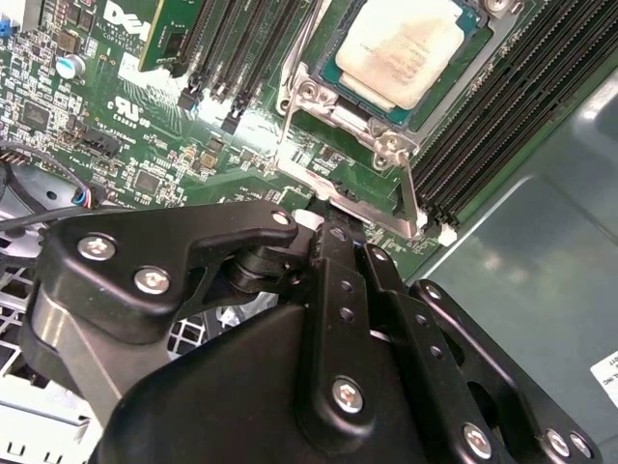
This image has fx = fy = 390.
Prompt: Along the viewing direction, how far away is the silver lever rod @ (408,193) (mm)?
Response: 194 millimeters.

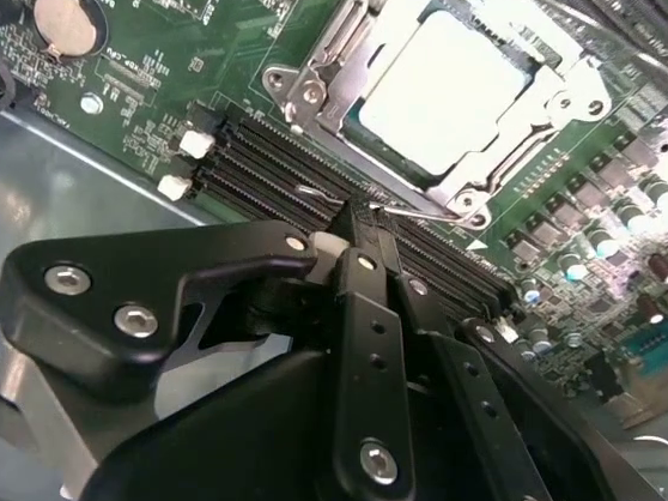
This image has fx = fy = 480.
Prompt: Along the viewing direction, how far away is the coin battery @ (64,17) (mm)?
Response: 150 millimeters.

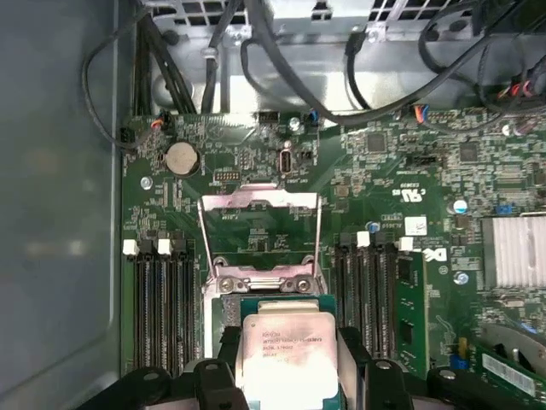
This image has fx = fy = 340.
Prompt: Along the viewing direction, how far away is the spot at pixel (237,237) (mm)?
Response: 211 millimeters.

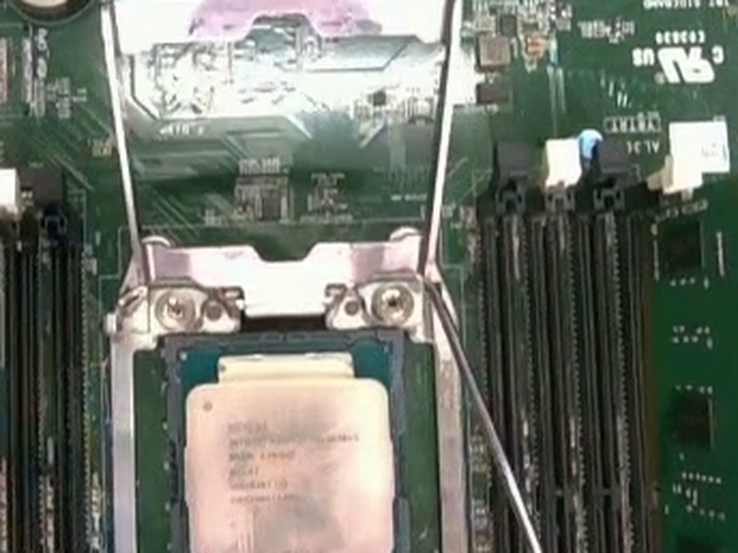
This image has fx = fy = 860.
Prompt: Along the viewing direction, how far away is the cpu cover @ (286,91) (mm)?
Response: 193 millimeters.

